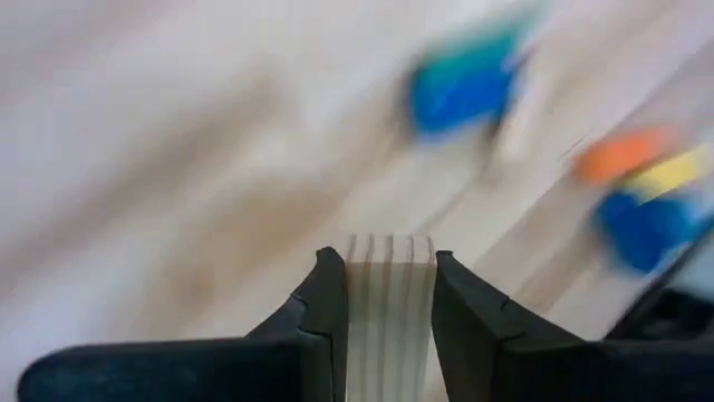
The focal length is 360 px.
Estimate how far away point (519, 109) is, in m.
0.24
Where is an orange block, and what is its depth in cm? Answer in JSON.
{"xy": [618, 154], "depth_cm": 26.7}
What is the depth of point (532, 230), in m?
0.26
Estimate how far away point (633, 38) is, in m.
0.27
